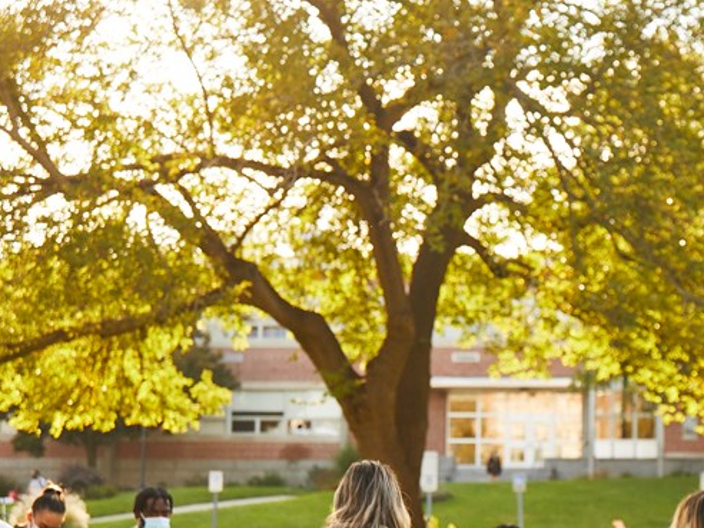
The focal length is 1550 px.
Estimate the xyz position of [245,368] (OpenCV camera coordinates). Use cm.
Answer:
(-450, 447, 6737)

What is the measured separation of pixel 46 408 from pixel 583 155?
31.0 feet

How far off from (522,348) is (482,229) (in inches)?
99.0

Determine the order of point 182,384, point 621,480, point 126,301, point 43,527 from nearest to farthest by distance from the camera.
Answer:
point 43,527 < point 126,301 < point 182,384 < point 621,480

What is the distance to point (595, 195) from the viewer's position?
1718 cm

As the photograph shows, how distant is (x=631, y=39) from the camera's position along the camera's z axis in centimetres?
1688

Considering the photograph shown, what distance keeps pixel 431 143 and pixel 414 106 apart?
2.15 ft

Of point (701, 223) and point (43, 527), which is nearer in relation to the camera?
point (43, 527)

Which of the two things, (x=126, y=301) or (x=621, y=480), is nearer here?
(x=126, y=301)

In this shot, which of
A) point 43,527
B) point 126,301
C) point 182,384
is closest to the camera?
point 43,527

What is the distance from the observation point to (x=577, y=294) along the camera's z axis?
63.9 ft

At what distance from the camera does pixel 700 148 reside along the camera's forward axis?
1707 cm

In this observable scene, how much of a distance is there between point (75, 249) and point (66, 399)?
5784 mm

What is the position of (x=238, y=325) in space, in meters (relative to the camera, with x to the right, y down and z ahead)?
(-1.65, 0.90, 23.13)

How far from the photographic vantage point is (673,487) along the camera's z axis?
173 ft

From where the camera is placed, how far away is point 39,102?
1875 centimetres

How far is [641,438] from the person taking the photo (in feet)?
209

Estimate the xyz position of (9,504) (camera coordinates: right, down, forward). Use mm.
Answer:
(-5370, 3803, 25419)

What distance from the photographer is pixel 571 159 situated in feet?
58.6

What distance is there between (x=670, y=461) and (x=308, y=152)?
1837 inches

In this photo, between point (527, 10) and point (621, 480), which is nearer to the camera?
point (527, 10)

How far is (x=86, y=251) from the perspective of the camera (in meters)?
17.2

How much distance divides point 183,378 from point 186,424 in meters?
0.91
